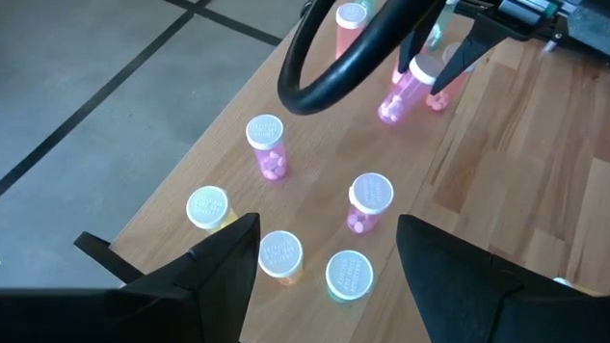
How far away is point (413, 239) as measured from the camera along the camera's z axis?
93 millimetres

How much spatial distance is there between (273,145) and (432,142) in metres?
0.150

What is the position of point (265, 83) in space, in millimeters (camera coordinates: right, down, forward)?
(-40, -90, 319)

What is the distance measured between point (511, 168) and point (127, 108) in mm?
1662

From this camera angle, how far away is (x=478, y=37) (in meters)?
0.239

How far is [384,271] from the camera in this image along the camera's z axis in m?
0.373

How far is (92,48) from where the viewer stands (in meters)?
1.772

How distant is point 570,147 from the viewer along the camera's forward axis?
439mm

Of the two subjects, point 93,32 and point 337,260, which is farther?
point 93,32

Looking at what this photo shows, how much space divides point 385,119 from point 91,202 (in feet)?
4.773

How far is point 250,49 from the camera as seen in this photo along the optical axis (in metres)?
1.726

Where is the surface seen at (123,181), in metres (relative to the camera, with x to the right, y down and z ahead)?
(-0.803, 0.045, 1.378)

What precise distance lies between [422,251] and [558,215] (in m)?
0.426

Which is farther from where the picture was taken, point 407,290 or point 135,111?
point 135,111

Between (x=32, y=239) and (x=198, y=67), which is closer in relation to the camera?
(x=32, y=239)

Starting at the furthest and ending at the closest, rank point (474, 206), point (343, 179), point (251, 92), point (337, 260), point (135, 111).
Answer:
1. point (135, 111)
2. point (474, 206)
3. point (251, 92)
4. point (343, 179)
5. point (337, 260)

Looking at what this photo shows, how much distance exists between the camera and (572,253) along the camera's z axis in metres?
0.374

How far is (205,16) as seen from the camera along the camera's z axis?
186.8 centimetres

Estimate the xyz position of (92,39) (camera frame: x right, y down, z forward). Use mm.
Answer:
(-1233, -761, 1802)

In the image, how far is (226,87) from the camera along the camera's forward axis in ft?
5.260

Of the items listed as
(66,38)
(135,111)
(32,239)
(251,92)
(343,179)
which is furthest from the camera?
(66,38)

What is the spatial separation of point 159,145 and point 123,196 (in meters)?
0.271

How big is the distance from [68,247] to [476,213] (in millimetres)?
1477
